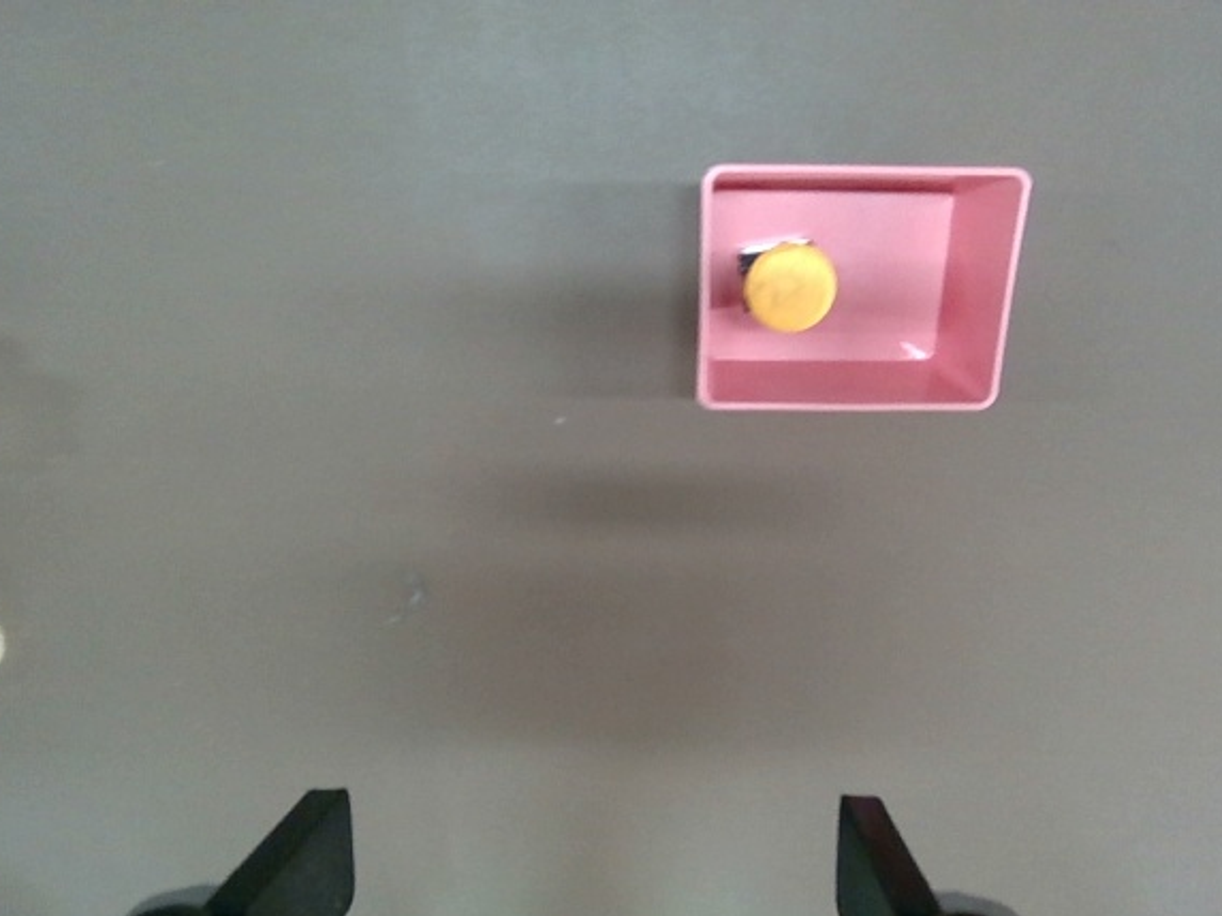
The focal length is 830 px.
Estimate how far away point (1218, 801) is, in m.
0.583
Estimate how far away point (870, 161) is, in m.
0.420
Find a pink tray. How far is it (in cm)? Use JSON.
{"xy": [919, 240], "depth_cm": 43.4}
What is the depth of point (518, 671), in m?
0.529
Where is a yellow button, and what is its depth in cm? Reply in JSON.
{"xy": [791, 278], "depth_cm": 36.2}
